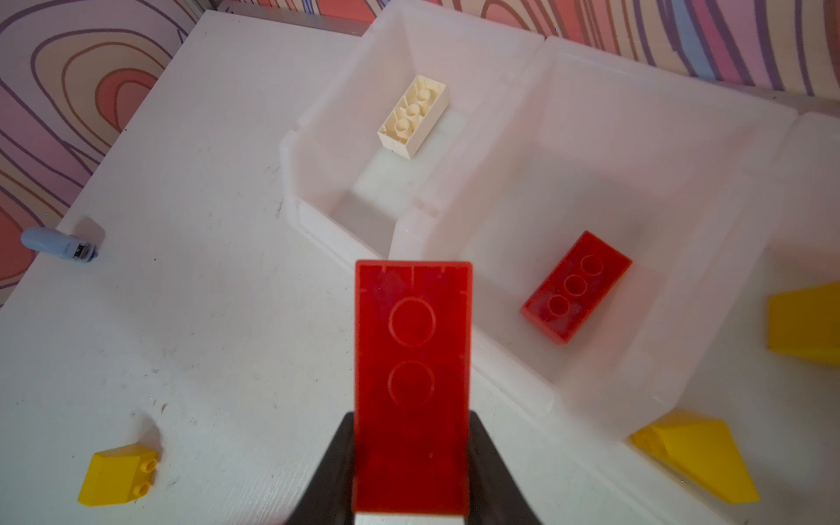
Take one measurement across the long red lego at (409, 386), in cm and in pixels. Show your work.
Physical size: about 3.2 cm
Opposite edges: (355, 386), (468, 388)
Size in pixels = sqrt((468 - 355)^2 + (388 - 386)^2) = 113 px
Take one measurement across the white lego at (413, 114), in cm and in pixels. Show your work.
Physical size: about 3.9 cm
Opposite edges: (397, 103), (432, 127)
Size in pixels = sqrt((432 - 397)^2 + (127 - 103)^2) = 42 px
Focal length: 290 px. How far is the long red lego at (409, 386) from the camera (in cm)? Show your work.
Depth = focal length * physical size / size in pixels = 290 * 3.2 / 113 = 8.2 cm
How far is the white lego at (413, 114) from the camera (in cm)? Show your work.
Depth = focal length * physical size / size in pixels = 290 * 3.9 / 42 = 26.9 cm
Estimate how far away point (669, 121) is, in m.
0.163
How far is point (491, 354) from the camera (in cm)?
17.1
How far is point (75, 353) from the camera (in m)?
0.316
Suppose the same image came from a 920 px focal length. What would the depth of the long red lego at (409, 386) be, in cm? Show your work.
Depth = focal length * physical size / size in pixels = 920 * 3.2 / 113 = 26.1 cm
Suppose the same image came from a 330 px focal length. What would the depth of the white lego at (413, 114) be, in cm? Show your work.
Depth = focal length * physical size / size in pixels = 330 * 3.9 / 42 = 30.6 cm
